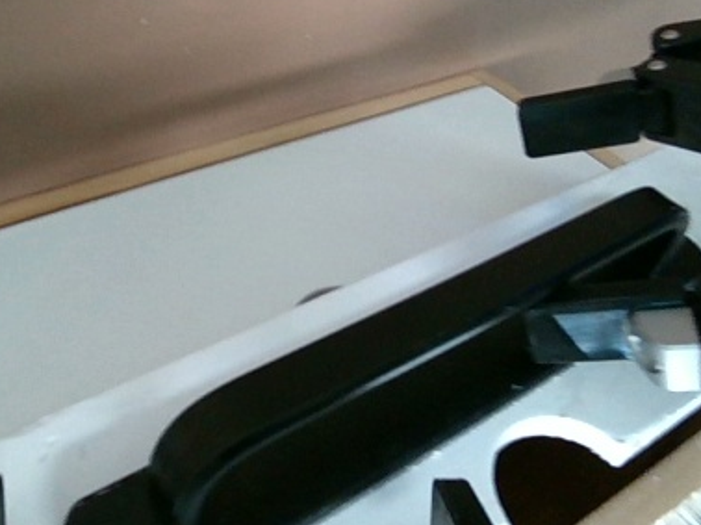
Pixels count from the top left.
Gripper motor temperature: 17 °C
<question>So how far away from us is the handle near (373, 383) in this picture? Answer in a sentence.</question>
<answer>Looking through the camera, the handle near (373, 383) is about 6.6 inches away.</answer>
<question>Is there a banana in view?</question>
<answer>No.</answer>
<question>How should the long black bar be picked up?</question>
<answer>Grip it across its narrow width.</answer>
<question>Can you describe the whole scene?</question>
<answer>A long, black, rounded bar runs diagonally across a pale metal-looking surface with a dark cut-out near the bottom. Behind it is a flat white panel with a light brown edge, against a brownish background. Black gripper-like parts reach in from the right.</answer>
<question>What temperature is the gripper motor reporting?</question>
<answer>The gripper motor is reporting 17 °C.</answer>
